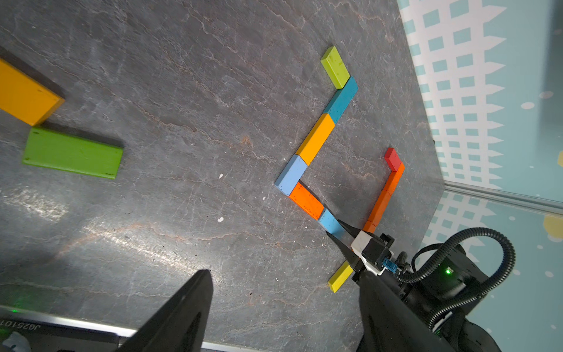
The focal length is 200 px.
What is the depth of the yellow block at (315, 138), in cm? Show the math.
True span ≈ 8.9 cm
Edges: (302, 159), (330, 117)
Span in pixels = √((330 - 302)² + (159 - 117)²) = 50 px
Distance = focal length · true span / span in pixels = 200 · 8.9 / 50 = 35.6 cm
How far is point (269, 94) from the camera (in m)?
0.293
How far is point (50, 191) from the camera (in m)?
0.183
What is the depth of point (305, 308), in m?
0.424
